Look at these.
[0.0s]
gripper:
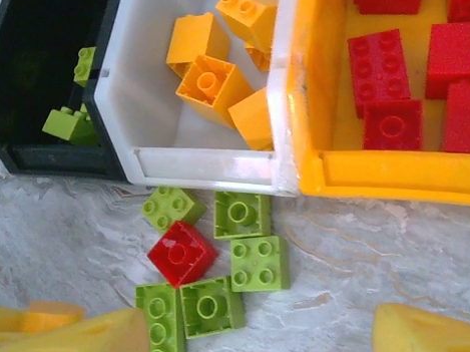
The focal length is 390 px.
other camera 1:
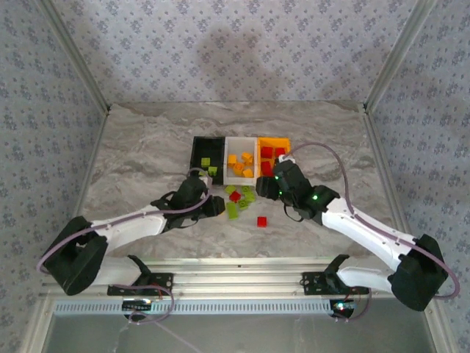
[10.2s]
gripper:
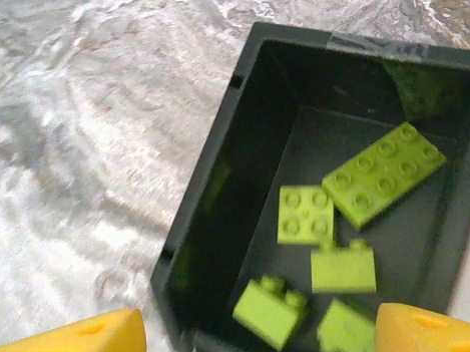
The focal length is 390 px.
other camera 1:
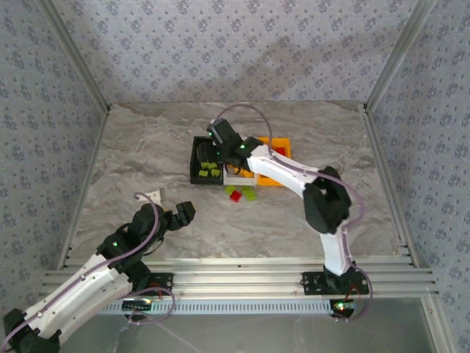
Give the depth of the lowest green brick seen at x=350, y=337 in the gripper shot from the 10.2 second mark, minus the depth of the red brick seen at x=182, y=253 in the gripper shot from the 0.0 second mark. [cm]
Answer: -6.6 centimeters
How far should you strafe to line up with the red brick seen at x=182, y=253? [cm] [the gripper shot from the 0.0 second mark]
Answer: left by 4.8 centimeters
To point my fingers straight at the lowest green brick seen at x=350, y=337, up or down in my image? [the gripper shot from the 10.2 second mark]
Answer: down
